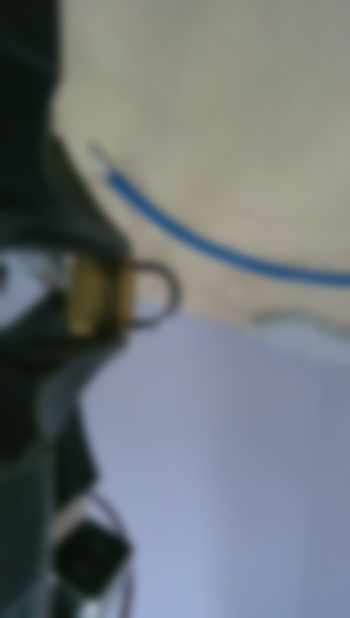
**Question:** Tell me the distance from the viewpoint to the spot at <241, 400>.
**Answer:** Estimated at 76.8 centimetres.

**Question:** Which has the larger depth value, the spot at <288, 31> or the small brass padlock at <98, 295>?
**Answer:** The spot at <288, 31> sits farther back.

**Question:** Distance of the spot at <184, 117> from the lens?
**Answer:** It's roughly 23.1 centimetres from the lens.

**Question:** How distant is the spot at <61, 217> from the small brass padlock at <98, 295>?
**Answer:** Close to 5.9 centimetres.

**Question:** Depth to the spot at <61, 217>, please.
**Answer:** I'd estimate 7.6 centimetres.

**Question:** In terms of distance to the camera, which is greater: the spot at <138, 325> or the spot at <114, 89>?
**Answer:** The spot at <114, 89>, it's more distant.

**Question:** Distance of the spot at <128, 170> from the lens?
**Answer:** Close to 30.5 centimetres.

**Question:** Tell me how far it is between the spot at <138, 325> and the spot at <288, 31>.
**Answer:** Straight line: 17.5 centimetres.

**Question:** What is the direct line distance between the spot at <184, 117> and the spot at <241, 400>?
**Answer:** Roughly 66.5 centimetres in a straight line.

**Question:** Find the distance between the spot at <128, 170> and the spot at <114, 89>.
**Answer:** 8.5 centimetres or so.

